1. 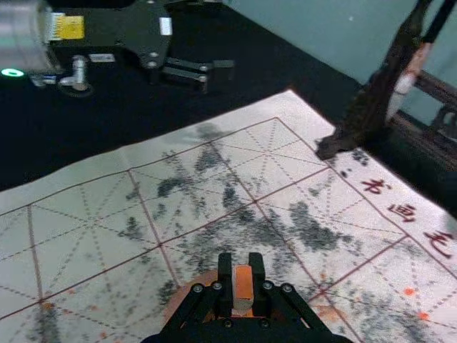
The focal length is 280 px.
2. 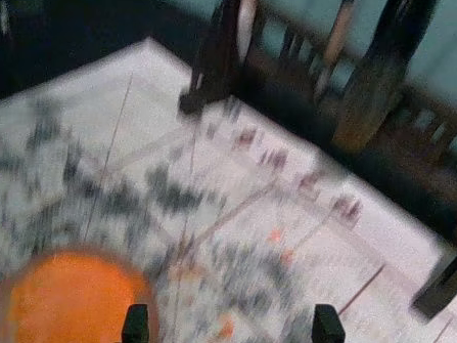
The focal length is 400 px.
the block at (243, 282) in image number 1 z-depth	5.5 inches.
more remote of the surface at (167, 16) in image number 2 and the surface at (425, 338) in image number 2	The surface at (167, 16) in image number 2.
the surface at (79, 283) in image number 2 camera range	9.1 inches.
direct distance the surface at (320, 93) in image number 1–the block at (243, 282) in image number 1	13.0 inches.
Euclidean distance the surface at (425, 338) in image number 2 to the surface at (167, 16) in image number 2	17.5 inches.
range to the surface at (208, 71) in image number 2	14.2 inches.
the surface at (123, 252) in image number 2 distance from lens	10.6 inches.
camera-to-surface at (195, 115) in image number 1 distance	14.3 inches.
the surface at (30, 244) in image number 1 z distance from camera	9.6 inches.
